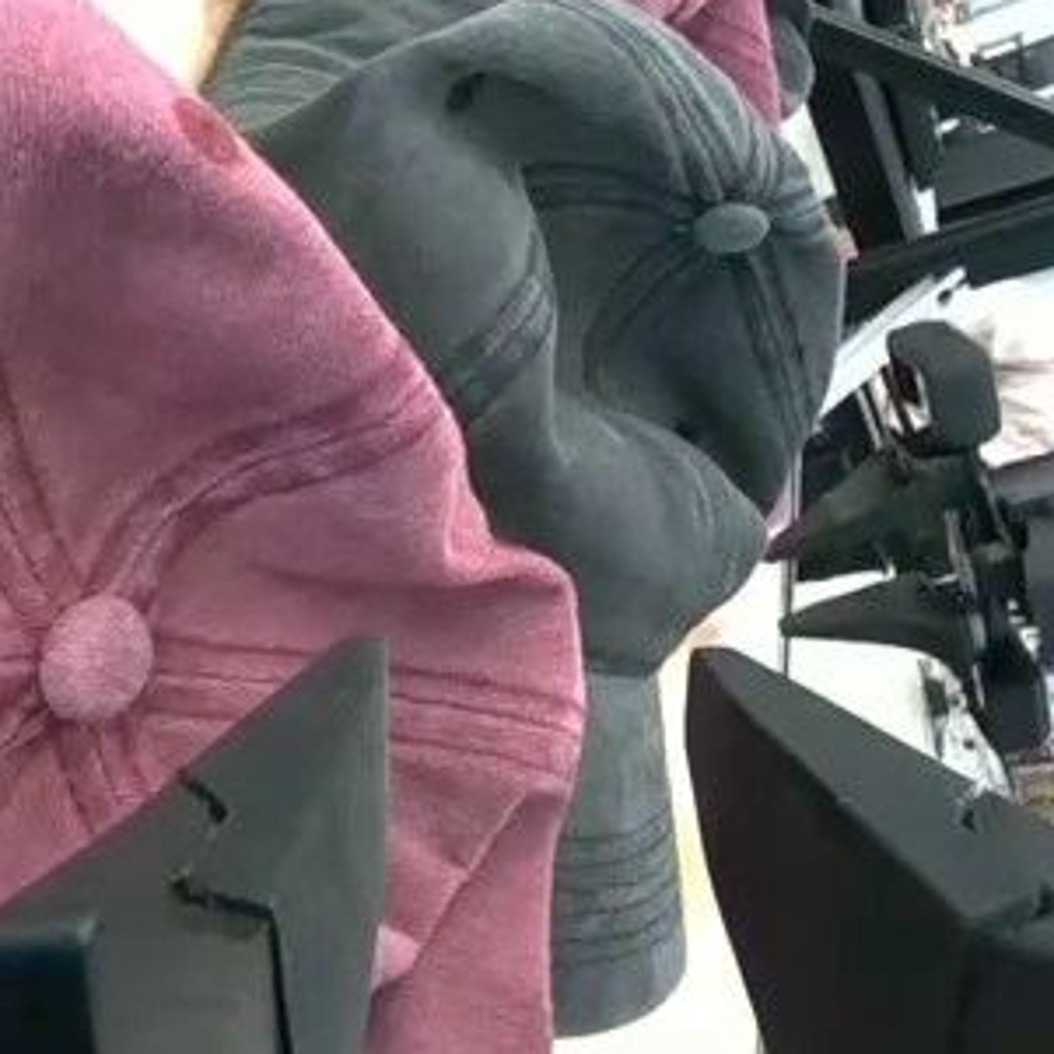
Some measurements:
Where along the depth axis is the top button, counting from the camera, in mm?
138
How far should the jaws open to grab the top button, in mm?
14
